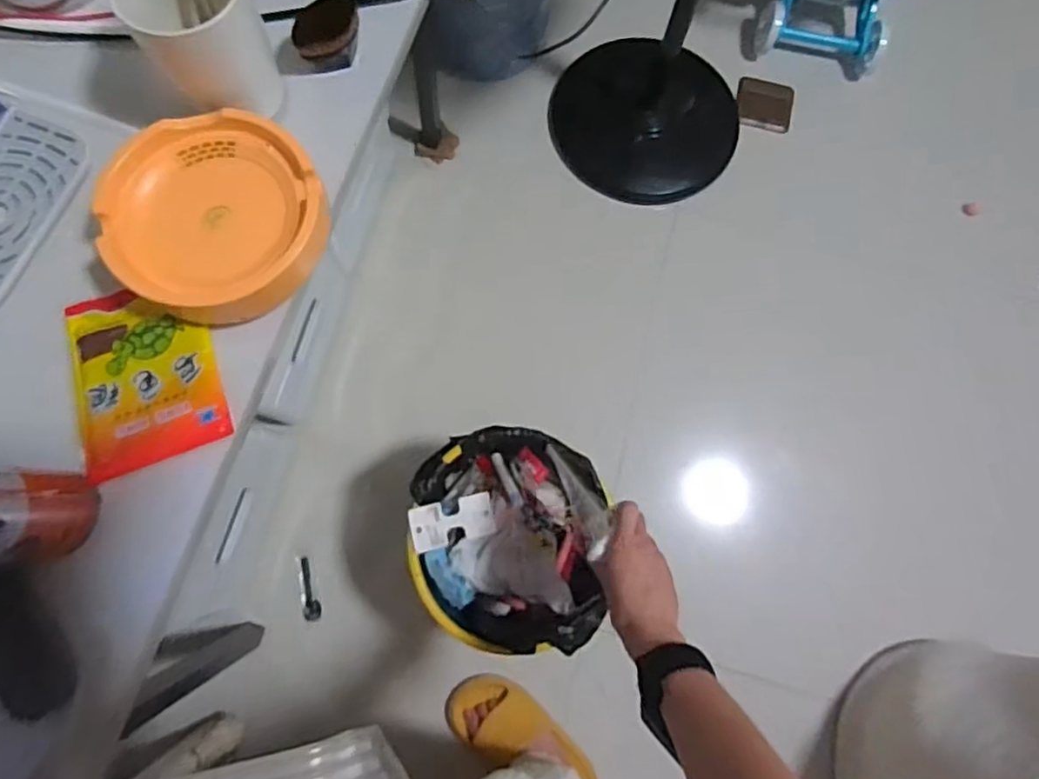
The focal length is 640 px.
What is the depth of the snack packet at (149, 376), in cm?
43.0
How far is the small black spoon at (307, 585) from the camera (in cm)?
104.4
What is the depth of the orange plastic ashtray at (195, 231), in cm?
43.7
